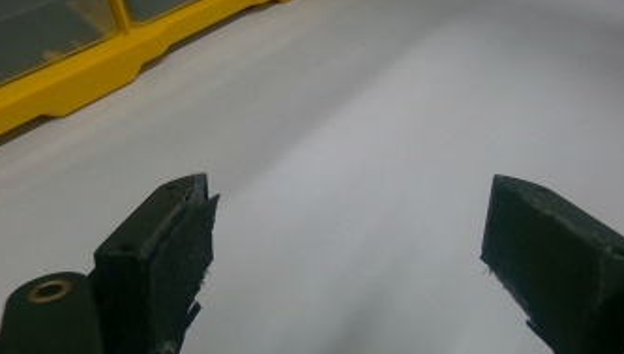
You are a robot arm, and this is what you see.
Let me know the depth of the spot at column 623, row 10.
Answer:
Depth: 35.6 centimetres.
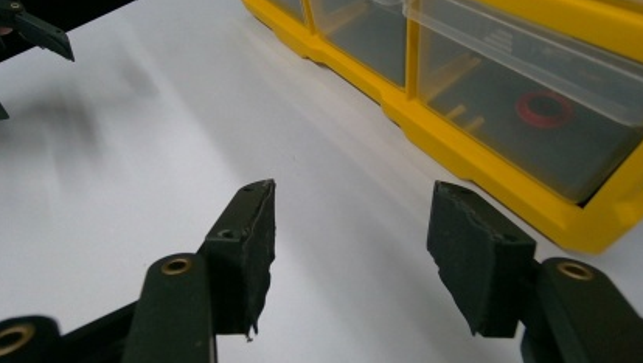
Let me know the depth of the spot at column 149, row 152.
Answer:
Depth: 29.0 centimetres.
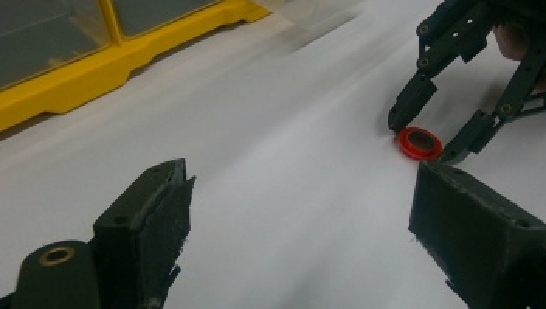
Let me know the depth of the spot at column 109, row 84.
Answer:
Depth: 25.2 centimetres.
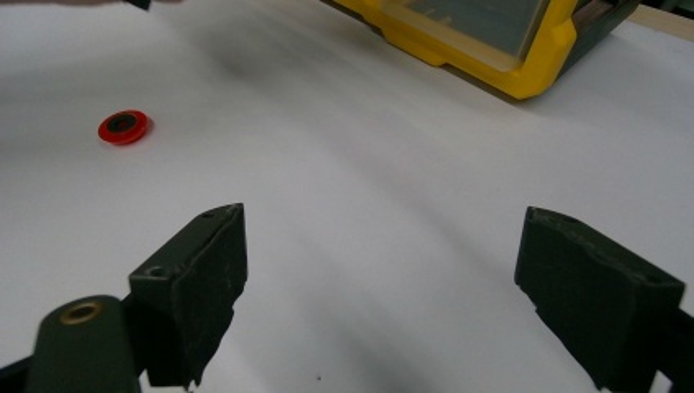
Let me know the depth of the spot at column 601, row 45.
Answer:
Depth: 27.9 centimetres.
